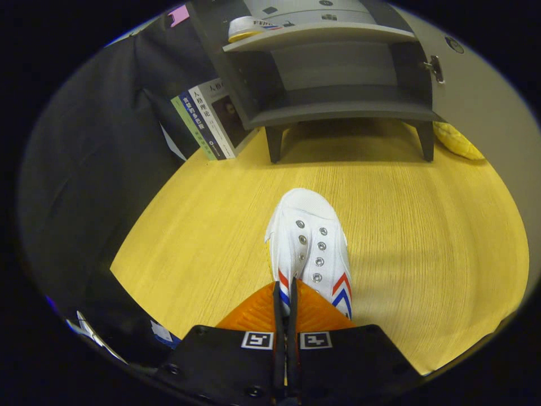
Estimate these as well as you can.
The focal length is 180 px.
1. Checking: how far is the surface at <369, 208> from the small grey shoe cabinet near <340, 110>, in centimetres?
16.5 centimetres.
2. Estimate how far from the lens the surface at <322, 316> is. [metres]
0.084 metres.
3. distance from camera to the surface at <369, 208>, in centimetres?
22.5 centimetres.
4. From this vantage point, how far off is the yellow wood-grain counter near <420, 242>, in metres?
0.167 metres.
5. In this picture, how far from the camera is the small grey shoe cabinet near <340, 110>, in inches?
8.6 inches.
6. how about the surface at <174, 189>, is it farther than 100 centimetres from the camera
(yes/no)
No.
